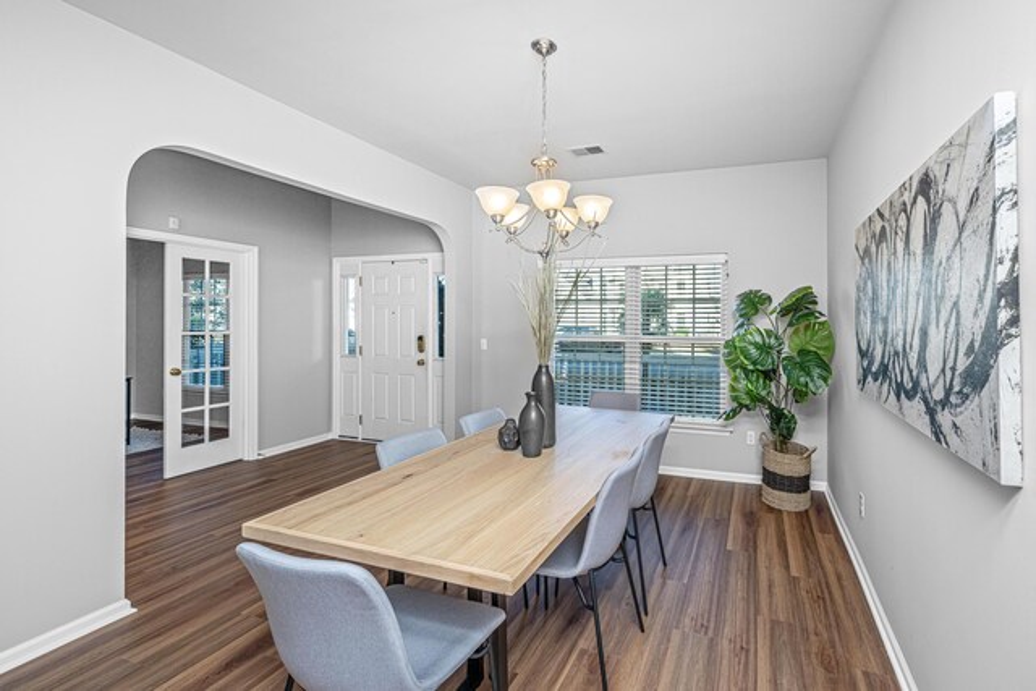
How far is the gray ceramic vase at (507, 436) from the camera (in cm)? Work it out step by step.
Endpoints: (508, 417), (508, 451)
True span: about 15.6 cm
Span in the image = 451 - 417 = 34 px
Focal length: about 550 px
Depth = focal length * true span / span in the image = 550 * 15.6 / 34 = 252.4 cm
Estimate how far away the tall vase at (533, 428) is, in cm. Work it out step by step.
Endpoints: (531, 391), (531, 457)
True span: about 29.2 cm
Span in the image = 457 - 391 = 66 px
Depth = focal length * true span / span in the image = 550 * 29.2 / 66 = 243.3 cm
